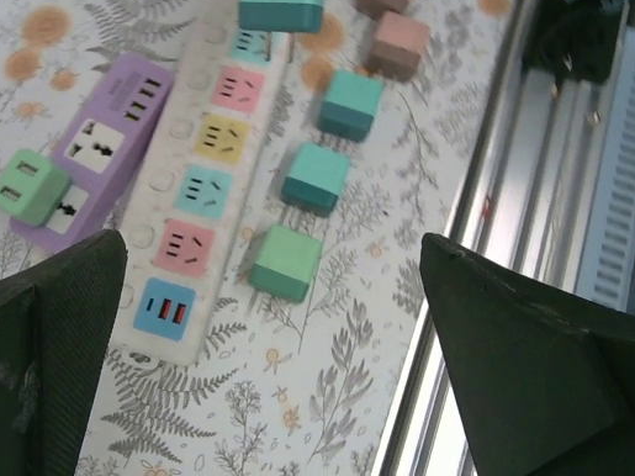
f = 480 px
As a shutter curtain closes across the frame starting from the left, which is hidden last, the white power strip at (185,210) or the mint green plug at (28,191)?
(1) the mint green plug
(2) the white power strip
(2) the white power strip
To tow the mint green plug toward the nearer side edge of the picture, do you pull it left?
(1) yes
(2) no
(1) yes
